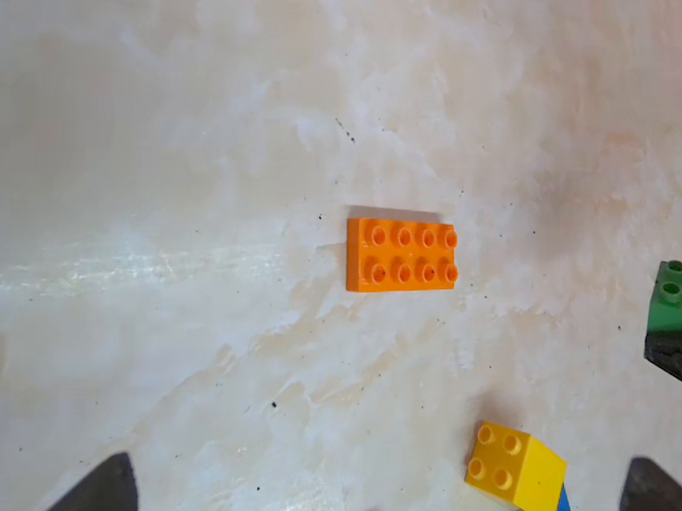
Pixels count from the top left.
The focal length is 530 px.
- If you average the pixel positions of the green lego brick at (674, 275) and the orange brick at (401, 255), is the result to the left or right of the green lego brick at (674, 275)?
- Left.
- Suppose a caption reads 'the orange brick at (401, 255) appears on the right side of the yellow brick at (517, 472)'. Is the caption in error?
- Yes.
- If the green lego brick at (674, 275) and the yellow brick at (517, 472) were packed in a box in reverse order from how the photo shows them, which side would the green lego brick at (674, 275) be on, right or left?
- Left.
